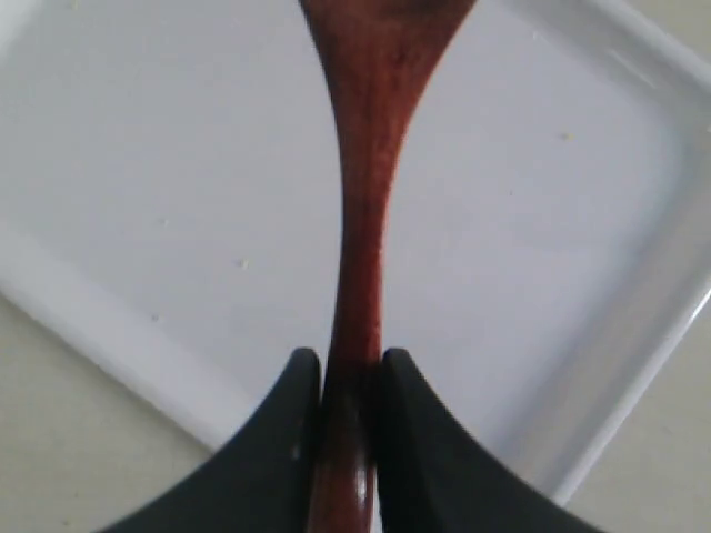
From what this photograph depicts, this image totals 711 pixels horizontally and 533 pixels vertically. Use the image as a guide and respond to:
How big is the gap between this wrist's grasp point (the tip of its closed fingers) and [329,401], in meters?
0.017

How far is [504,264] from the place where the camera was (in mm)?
192

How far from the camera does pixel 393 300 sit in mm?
192

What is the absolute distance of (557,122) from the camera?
0.193 metres

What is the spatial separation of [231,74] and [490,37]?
0.092 metres

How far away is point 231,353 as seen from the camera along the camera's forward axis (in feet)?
0.632

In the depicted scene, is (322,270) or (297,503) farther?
(322,270)

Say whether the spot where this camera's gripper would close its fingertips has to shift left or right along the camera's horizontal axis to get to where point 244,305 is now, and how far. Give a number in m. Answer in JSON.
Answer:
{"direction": "left", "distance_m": 0.038}

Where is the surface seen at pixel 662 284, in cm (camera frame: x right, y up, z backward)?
(10.4, -1.4, -18.7)

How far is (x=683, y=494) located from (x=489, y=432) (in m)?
0.071

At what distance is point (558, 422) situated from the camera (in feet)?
0.617

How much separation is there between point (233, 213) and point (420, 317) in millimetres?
75

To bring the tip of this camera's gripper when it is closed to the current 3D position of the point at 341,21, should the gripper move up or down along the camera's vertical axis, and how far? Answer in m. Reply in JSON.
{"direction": "up", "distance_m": 0.072}

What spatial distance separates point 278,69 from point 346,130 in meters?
0.102

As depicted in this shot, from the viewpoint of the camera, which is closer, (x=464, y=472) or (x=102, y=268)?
(x=464, y=472)

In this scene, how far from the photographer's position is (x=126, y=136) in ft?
0.636

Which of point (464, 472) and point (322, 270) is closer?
point (464, 472)

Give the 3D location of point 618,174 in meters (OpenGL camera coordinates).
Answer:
(0.092, 0.024, -0.192)

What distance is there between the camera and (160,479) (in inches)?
7.67

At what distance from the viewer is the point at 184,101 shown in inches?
7.62

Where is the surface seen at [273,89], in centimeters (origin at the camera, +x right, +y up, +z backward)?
(-2.8, 5.4, -19.3)

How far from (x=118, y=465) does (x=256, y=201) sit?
0.105 meters

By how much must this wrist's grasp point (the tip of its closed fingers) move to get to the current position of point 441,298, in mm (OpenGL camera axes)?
(32, 13, -72)

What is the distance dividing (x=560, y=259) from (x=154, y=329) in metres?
0.144

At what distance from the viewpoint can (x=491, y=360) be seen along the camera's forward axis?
0.630ft
